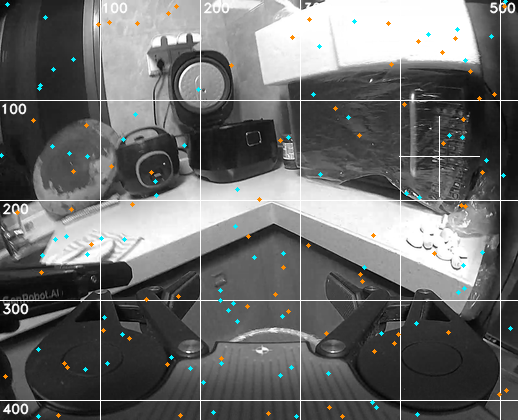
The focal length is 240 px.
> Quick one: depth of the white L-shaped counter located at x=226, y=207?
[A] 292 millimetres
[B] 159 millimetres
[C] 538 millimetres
[C]
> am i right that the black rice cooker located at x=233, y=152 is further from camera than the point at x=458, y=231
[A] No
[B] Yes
[B]
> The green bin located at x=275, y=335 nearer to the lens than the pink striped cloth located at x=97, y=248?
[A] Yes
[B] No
[B]
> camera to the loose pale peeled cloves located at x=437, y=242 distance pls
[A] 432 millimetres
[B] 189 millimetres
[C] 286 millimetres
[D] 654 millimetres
[C]
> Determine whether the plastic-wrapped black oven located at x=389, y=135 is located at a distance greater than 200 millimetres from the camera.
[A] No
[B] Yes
[B]
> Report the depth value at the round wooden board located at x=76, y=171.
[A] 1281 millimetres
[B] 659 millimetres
[B]
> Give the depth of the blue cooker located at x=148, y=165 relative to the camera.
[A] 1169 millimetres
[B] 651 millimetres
[B]
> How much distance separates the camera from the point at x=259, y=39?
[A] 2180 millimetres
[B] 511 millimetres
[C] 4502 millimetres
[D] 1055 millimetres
[B]
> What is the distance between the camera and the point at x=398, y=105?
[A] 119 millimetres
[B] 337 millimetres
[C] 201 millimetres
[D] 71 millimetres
[B]
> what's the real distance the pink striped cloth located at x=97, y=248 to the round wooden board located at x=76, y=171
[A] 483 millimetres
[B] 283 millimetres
[A]
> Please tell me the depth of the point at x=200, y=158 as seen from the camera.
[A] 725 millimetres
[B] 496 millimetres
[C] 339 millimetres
[A]
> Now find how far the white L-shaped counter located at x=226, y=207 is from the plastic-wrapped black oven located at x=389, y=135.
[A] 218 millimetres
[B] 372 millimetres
[B]
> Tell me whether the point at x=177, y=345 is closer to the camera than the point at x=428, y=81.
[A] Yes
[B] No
[A]
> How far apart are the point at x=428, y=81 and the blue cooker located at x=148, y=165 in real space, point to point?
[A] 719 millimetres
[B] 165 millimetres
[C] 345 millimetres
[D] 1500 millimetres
[A]
